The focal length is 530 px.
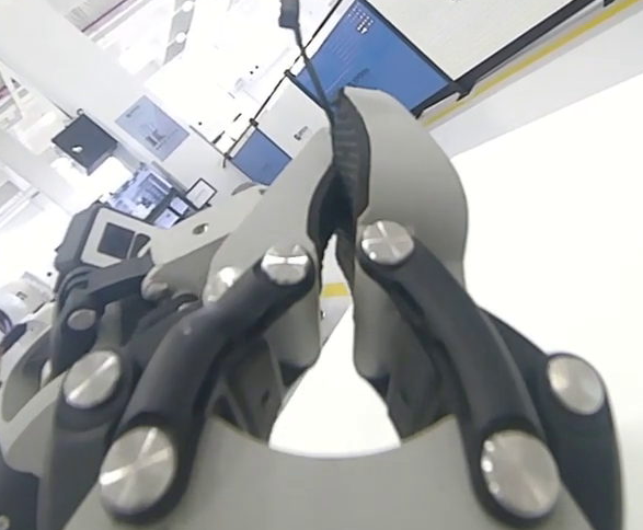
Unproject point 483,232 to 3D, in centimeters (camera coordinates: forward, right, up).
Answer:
(49.4, 16.6, 3.8)

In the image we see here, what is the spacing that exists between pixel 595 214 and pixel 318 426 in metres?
0.325

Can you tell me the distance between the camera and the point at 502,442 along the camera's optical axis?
0.243 ft

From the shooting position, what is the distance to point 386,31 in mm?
3005

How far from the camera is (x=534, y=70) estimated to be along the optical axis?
7.555 ft

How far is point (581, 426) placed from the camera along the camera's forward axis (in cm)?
7.8

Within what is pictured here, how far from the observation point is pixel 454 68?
2.984m

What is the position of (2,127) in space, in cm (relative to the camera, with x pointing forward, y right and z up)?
(710.7, -462.2, 205.2)

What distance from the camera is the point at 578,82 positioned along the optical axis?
6.166ft

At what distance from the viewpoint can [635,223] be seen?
12.95 inches

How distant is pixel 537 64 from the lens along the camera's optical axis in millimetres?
2345

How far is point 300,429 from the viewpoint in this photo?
22.04 inches

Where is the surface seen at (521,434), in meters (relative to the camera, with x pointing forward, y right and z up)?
(0.074, 0.028, -0.022)
